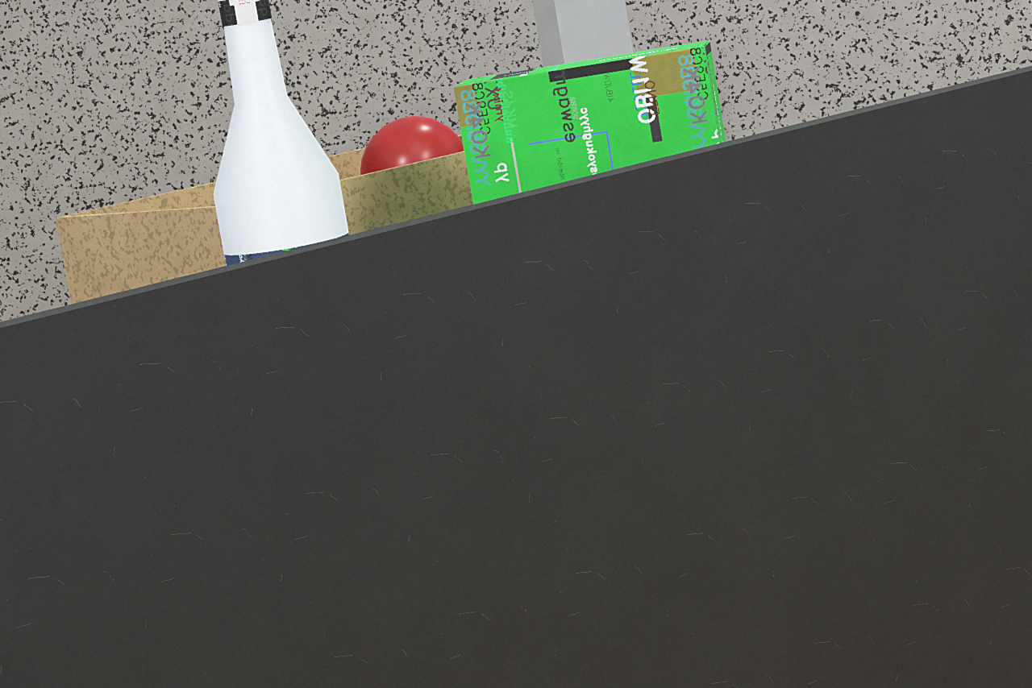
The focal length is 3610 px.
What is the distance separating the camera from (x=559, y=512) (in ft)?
5.23

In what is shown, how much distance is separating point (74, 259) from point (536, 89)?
37.0cm

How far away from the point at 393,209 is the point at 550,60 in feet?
6.18

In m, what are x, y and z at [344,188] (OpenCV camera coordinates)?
(-0.110, -0.100, 2.320)

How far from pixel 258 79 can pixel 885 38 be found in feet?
8.84

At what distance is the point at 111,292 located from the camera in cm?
238.2

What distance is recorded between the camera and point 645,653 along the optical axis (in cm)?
162.7

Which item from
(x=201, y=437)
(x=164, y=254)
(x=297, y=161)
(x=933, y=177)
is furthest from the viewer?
(x=164, y=254)

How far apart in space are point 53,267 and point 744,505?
11.146ft

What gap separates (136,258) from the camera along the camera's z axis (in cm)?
235.2

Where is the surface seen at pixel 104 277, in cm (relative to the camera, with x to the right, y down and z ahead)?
(-27.2, -4.4, 238.5)

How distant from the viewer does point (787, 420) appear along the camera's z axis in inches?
66.53

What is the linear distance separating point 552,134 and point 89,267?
1.174 ft

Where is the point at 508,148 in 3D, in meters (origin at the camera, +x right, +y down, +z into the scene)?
(-0.005, -0.121, 2.233)

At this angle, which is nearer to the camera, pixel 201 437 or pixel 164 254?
pixel 201 437

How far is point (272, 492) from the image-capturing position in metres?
1.49

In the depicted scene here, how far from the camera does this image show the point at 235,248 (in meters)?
2.14

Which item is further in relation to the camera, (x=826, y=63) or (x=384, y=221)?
(x=826, y=63)

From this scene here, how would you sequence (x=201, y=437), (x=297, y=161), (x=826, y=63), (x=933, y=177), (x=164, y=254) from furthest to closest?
(x=826, y=63), (x=164, y=254), (x=297, y=161), (x=933, y=177), (x=201, y=437)

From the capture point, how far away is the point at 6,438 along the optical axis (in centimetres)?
140.2

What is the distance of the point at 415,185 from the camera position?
92.84 inches

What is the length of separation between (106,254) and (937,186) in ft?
2.55
